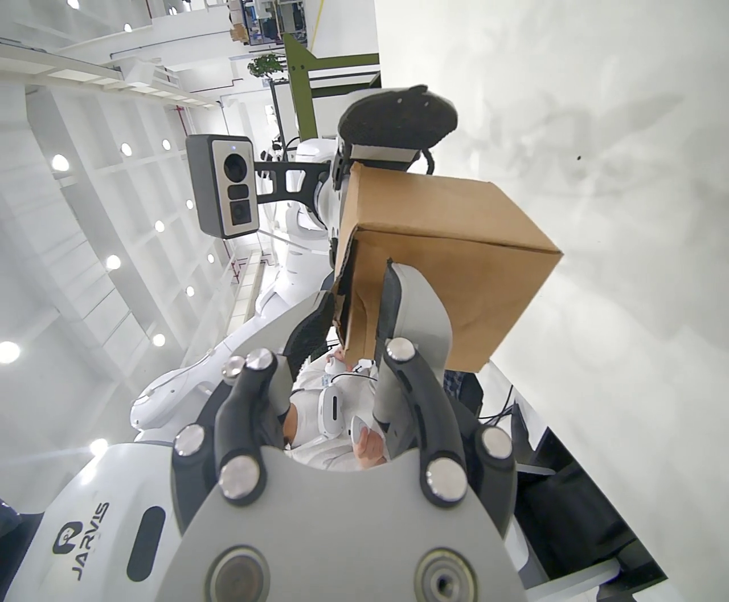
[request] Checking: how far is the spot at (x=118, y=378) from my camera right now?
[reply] 359.7 cm
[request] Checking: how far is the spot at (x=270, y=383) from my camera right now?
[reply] 7.8 cm
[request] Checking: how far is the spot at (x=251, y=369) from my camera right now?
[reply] 7.8 cm
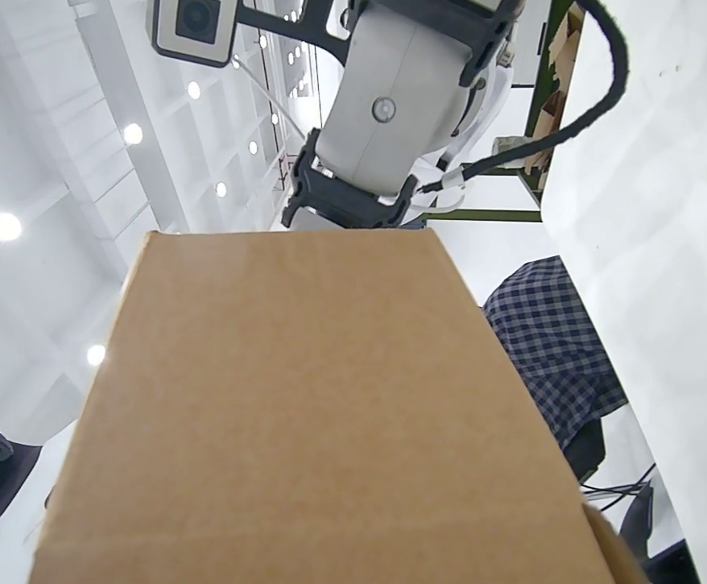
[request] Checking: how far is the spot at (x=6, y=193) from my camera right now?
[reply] 340.3 cm
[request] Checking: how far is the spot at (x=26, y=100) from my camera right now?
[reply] 346.1 cm
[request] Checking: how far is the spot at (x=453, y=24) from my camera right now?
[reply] 10.7 cm
